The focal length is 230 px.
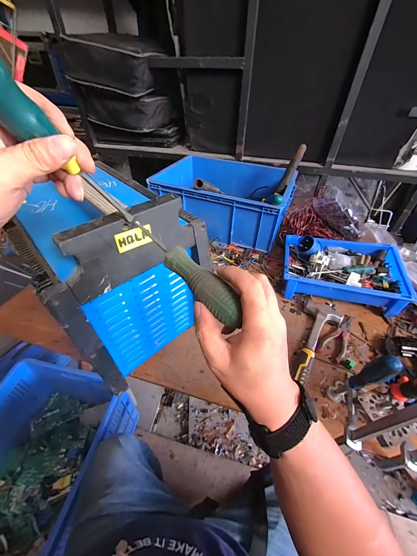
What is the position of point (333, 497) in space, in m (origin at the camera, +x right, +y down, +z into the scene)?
(0.108, 0.190, 0.197)

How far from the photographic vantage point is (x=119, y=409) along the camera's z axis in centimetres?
80.9

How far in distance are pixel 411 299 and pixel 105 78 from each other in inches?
46.71

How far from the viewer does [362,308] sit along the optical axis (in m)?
0.604

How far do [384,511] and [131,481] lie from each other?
878 millimetres

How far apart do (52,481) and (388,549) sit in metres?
0.967

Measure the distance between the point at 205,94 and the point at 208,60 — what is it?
99 mm

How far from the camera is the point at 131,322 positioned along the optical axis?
0.408 metres

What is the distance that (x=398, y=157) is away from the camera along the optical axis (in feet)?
2.798

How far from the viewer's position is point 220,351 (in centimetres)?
19.6

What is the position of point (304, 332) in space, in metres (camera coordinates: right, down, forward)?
(0.242, 0.137, 0.576)

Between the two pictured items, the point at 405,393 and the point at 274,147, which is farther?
the point at 274,147

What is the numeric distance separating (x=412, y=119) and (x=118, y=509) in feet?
4.526

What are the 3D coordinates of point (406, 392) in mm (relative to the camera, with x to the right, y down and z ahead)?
(301, 174, 346)

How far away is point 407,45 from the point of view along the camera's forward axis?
2.172 ft

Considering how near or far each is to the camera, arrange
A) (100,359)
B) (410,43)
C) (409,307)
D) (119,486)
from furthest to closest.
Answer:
(410,43) → (409,307) → (119,486) → (100,359)

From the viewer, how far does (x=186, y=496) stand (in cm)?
86.5

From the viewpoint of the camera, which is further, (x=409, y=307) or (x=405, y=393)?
(x=409, y=307)

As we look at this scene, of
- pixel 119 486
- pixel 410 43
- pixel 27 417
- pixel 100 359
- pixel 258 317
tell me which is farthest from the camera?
pixel 27 417

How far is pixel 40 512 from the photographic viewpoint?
0.693m

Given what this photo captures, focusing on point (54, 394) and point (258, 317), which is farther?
point (54, 394)

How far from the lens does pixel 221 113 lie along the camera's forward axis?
895 mm

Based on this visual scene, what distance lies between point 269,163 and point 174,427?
4.012 feet
